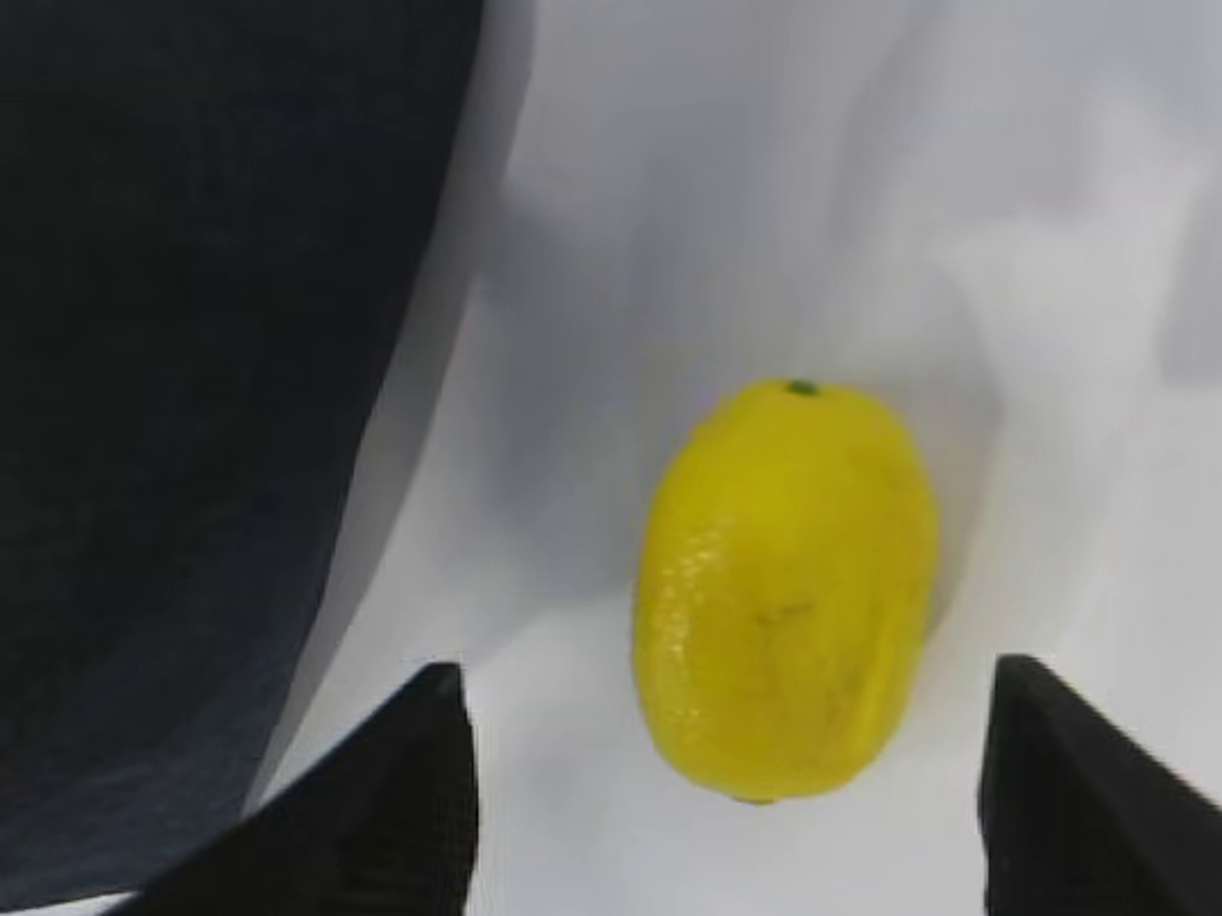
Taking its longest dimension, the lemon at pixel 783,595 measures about seventy millimetres.
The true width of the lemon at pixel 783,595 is forty-eight millimetres.
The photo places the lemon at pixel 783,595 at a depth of one hundred seventy millimetres.
